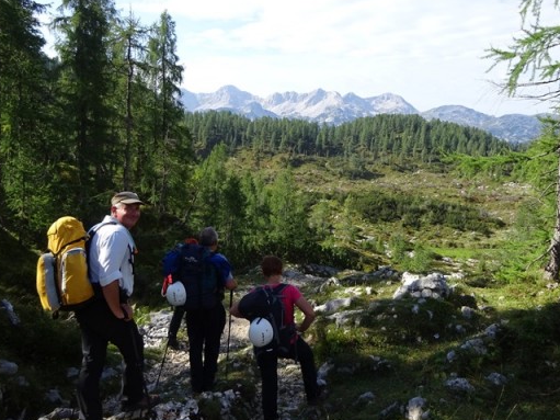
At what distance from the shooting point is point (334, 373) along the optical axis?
7631 mm

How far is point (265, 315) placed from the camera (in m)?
5.73

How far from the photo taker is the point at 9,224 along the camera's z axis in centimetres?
1873

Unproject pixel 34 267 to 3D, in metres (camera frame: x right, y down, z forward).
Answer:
(-7.86, 1.82, 13.78)

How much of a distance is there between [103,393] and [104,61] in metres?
21.3

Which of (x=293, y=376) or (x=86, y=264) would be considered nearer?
(x=86, y=264)

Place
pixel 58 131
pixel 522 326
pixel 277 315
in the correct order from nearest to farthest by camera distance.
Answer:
pixel 277 315 < pixel 522 326 < pixel 58 131

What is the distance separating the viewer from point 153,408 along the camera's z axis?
5564 mm

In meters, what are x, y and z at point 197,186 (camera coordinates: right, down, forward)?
(-7.79, -2.20, 40.07)

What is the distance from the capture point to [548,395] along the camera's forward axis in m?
5.64

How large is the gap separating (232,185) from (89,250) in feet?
105

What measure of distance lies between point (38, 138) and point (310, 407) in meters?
17.2

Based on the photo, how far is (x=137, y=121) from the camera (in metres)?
28.8

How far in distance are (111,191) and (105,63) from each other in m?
7.23

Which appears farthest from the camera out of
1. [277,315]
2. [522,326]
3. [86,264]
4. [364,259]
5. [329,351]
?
[364,259]

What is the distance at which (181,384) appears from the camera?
25.9 feet

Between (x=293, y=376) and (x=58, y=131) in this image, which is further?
(x=58, y=131)

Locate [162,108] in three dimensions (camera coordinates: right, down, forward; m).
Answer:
(-7.97, -6.96, 28.74)

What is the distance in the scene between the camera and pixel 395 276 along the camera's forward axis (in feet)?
56.7

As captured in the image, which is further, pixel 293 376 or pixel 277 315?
pixel 293 376

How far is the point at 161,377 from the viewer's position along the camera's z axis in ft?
28.3

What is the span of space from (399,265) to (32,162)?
1951 inches

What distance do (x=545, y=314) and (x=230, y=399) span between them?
5.60m
